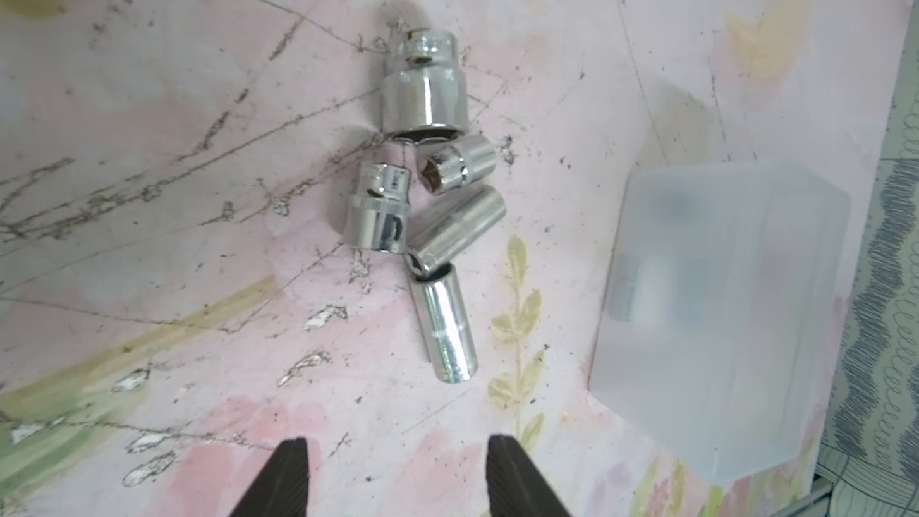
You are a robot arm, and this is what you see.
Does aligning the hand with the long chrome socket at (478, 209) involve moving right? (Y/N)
Y

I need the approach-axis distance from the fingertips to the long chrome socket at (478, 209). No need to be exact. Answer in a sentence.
In the gripper's forward direction, the gap from the tips to the long chrome socket at (478, 209) measures 102 mm.

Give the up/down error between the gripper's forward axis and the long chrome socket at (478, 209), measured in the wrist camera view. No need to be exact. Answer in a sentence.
The tool-frame vertical offset from the gripper line to the long chrome socket at (478, 209) comes out to 11 mm up.

